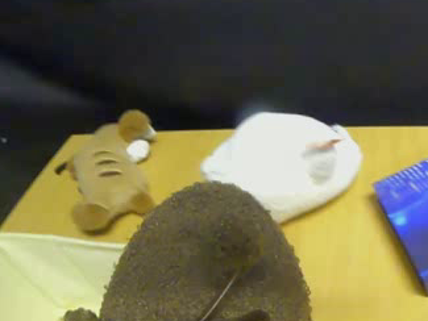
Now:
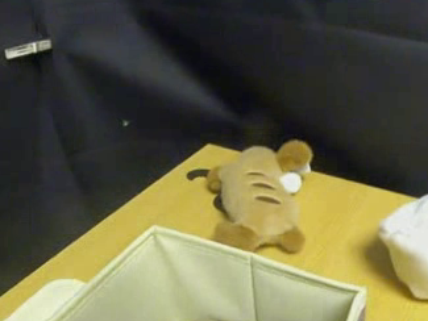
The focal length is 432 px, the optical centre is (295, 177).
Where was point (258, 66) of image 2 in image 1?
[84, 53]
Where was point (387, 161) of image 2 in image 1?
[226, 103]
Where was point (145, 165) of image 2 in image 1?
[33, 170]
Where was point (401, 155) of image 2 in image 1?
[236, 94]
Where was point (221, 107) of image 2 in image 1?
[80, 97]
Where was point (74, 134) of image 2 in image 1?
out of view
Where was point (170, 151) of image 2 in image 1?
[48, 152]
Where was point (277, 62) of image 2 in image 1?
[97, 45]
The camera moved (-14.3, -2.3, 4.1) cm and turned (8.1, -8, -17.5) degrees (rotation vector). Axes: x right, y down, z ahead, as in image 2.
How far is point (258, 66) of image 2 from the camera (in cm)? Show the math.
Same point in image 1: (84, 53)
Lens distortion: too large to triangulate
Depth ≈ 75.2 cm
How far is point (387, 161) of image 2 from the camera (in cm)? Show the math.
Same point in image 1: (226, 103)
Lens distortion: too large to triangulate
Depth ≈ 74.7 cm
